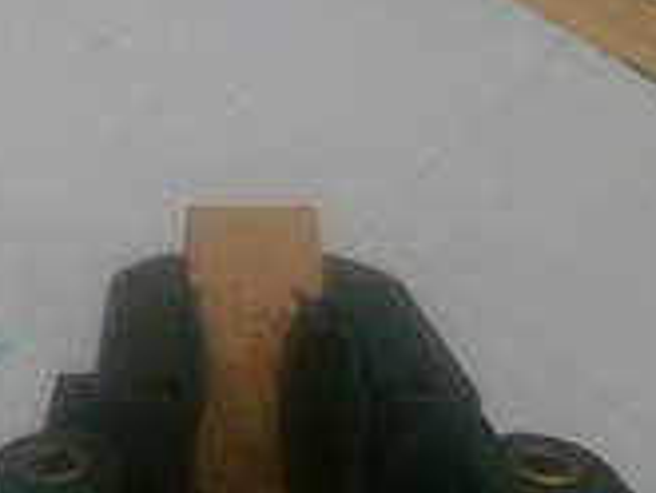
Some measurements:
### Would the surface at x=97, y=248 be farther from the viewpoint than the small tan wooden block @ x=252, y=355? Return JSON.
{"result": true}

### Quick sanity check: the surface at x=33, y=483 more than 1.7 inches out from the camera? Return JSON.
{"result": true}

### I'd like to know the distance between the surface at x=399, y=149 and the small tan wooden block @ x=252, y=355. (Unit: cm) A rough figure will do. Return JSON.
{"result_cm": 22}

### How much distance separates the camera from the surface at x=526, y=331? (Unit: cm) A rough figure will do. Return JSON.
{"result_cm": 28}

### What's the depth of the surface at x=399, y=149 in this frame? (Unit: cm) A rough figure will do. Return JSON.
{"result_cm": 31}

